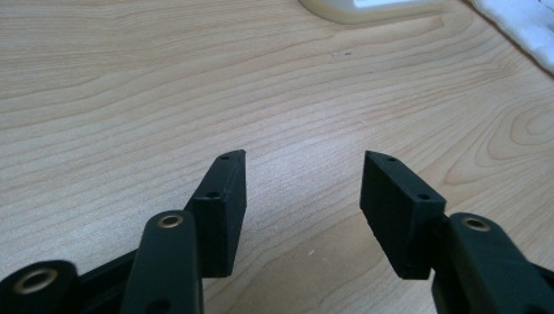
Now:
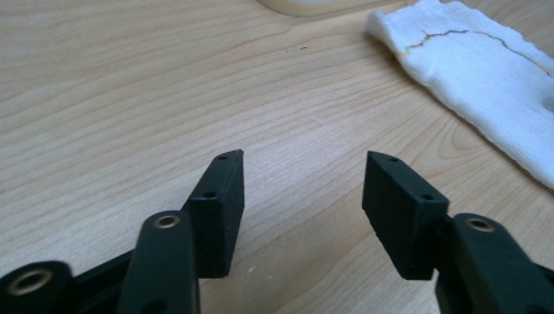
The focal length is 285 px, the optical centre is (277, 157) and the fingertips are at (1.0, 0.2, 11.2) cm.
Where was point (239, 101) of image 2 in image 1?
[291, 99]
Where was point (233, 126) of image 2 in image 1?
[287, 121]
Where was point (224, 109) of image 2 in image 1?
[277, 105]
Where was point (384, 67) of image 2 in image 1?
[422, 77]
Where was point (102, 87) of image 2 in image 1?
[168, 76]
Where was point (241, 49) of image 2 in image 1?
[291, 50]
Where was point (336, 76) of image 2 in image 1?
[378, 82]
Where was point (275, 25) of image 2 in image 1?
[320, 30]
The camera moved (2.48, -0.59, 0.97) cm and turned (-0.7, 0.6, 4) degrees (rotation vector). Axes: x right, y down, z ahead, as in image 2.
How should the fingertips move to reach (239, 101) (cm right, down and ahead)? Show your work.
Match in image 1: (291, 99)
Lens distortion: small
Without the rotation = (291, 99) rotated by (0.7, -0.6, -4) degrees = (284, 95)
Disparity in x = 284 - 239 = 45 px
Pixels from centre = 284 - 277 = 7 px
Depth = (focal length * move right - pixels from centre * move ahead) / disparity = (285 * 2.48 - 7 * 0.97) / 45 = (706.8 - 6.79) / 45 = 700.01 / 45 = 15.6 cm
Right of the camera = (x - centre x) * depth / focal length = (239 - 277) * 15.6 / 285 = -2.1 cm
Down from the camera = (y - centre y) * depth / focal length = (101 - 157) * 15.6 / 285 = -3.1 cm
Offset = (right, down, depth) - fingertips = (-2.1, -3.1, 15.6) - (1.0, 0.2, 11.2) = (-3.1, -3.3, 4.4) cm
Would closing now pinch that exact spot? no
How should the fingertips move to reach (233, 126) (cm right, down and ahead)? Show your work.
Match in image 1: (287, 121)
Lens distortion: small
Without the rotation = (287, 121) rotated by (0.7, -0.6, -4) degrees = (281, 117)
Disparity in x = 281 - 233 = 48 px
Pixels from centre = 281 - 277 = 4 px
Depth = (focal length * move right - pixels from centre * move ahead) / disparity = (285 * 2.48 - 4 * 0.97) / 48 = (706.8 - 3.88) / 48 = 702.92 / 48 = 14.6 cm
Right of the camera = (x - centre x) * depth / focal length = (233 - 277) * 14.6 / 285 = -2.3 cm
Down from the camera = (y - centre y) * depth / focal length = (126 - 157) * 14.6 / 285 = -1.6 cm
Offset = (right, down, depth) - fingertips = (-2.3, -1.6, 14.6) - (1.0, 0.2, 11.2) = (-3.3, -1.8, 3.4) cm
Would closing now pinch that exact spot? no
